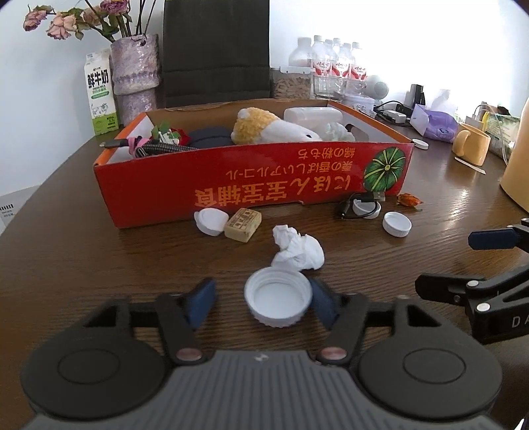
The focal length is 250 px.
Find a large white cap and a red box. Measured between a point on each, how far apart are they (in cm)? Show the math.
Large white cap: at (278, 300), depth ~ 14.7 cm
Red box: at (251, 189), depth ~ 22.5 cm
Offset across the image ~ 8.1 cm
Depth offset = 22.5 - 14.7 = 7.8 cm
Straight-line distance = sqrt(offset across the image**2 + depth offset**2) = sqrt(8.1**2 + 7.8**2) = 11.2 cm
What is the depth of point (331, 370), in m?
0.052
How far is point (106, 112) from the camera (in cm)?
51.4
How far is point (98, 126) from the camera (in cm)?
52.5
